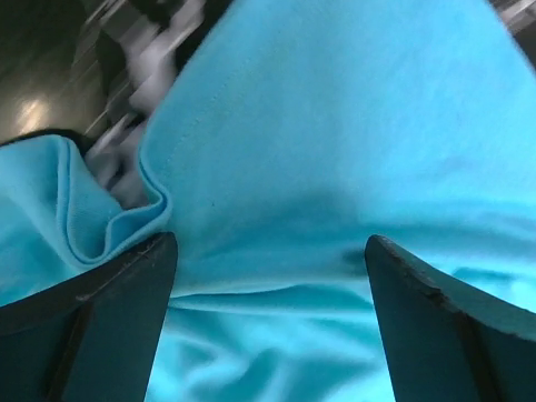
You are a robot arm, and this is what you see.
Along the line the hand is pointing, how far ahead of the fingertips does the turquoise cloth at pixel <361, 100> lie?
0.040 m
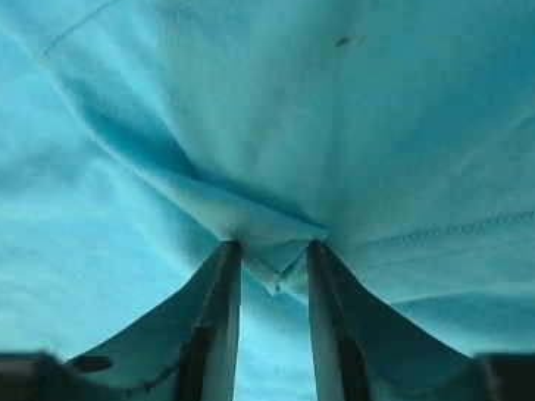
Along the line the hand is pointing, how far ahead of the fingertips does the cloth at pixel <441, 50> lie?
0.017 m
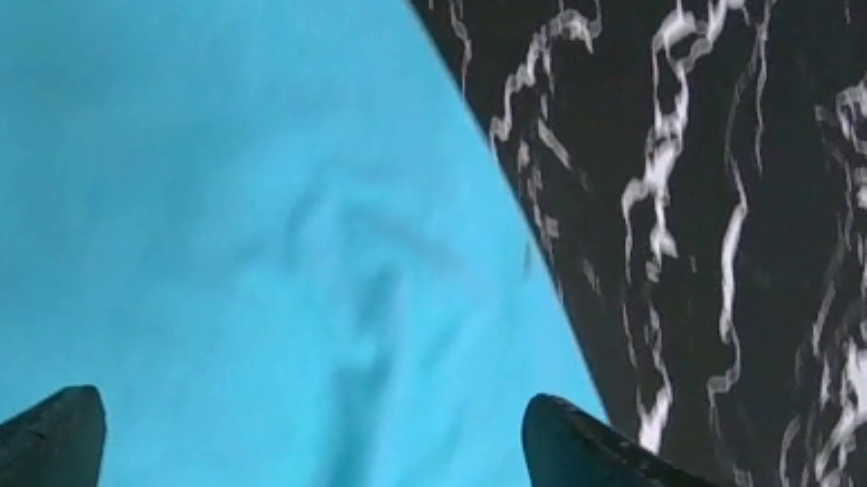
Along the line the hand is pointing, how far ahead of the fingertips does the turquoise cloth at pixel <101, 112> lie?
0.083 m
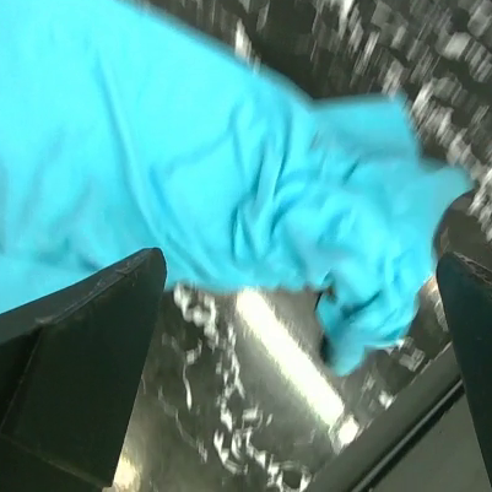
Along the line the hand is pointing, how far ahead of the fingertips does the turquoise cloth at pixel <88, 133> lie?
0.228 m
